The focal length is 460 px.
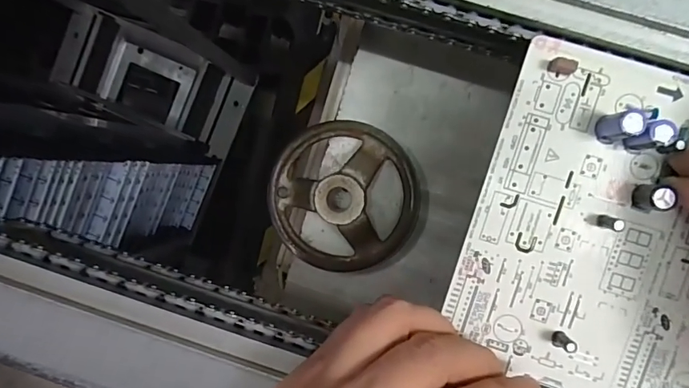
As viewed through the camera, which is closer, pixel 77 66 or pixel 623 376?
pixel 623 376

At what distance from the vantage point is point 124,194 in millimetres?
507

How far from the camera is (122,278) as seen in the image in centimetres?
20.9

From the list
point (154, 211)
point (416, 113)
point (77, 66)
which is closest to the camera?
point (416, 113)

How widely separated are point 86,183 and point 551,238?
1.420 feet

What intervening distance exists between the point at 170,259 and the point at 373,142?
0.57 metres

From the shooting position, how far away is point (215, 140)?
768mm

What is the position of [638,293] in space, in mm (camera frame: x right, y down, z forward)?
(122, 41, 189)

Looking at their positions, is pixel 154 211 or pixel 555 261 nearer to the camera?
pixel 555 261

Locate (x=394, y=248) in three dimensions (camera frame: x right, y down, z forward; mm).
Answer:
(32, 35, 295)

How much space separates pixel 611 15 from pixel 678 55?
3.1 centimetres

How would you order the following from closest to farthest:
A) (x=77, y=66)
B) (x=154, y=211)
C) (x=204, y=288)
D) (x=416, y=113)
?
(x=204, y=288)
(x=416, y=113)
(x=154, y=211)
(x=77, y=66)

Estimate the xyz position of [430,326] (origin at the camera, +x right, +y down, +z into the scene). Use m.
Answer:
(0.033, 0.051, 0.176)

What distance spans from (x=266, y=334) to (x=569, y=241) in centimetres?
13.8

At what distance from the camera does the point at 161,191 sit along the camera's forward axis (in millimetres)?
626

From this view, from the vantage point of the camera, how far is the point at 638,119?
6.67 inches

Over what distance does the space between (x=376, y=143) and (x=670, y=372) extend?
0.19m

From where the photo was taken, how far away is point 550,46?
18.6cm

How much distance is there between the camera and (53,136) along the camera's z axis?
449 millimetres

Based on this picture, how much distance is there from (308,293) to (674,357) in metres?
0.20

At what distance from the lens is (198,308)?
20.7cm

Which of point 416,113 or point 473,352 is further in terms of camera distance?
point 416,113

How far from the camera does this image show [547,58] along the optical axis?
0.610 feet
